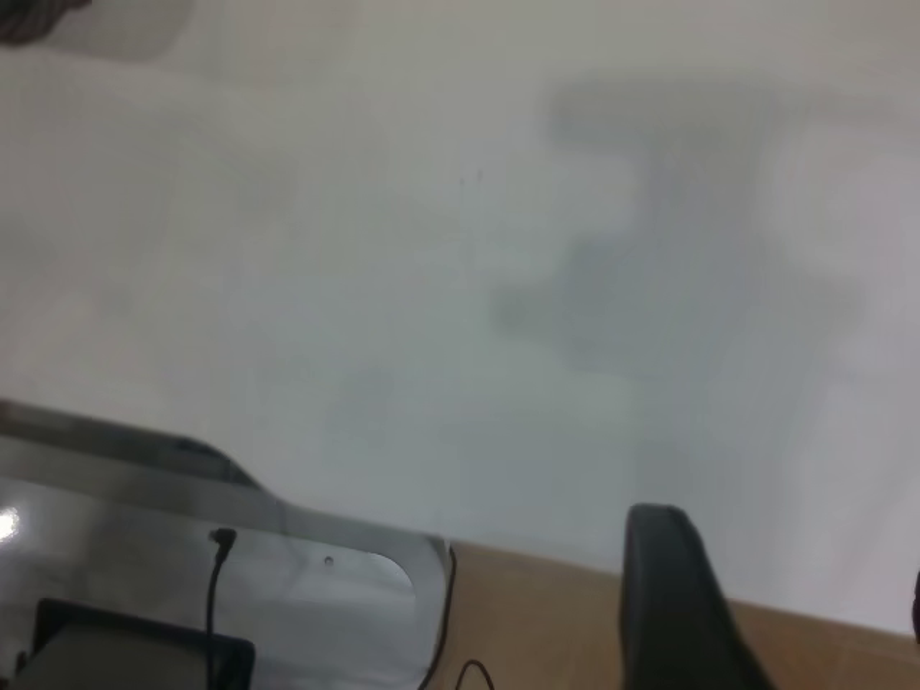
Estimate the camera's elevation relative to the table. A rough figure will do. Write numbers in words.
sixteen inches
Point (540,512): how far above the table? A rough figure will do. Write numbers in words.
zero inches
